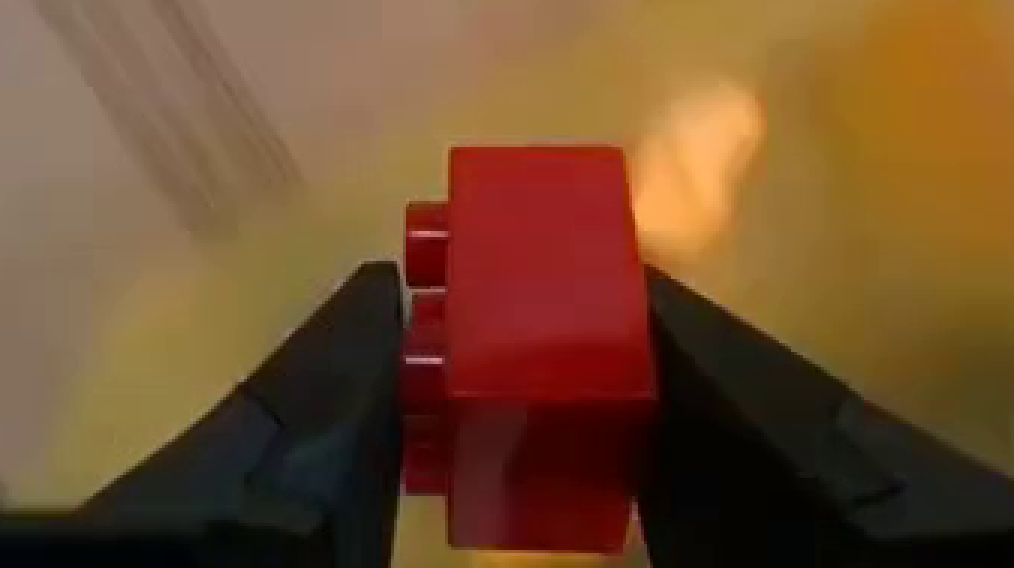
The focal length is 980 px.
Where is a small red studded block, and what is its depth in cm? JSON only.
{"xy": [528, 344], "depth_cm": 8.6}
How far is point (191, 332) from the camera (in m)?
0.21
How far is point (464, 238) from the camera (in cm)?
9.5
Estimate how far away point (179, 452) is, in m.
0.06
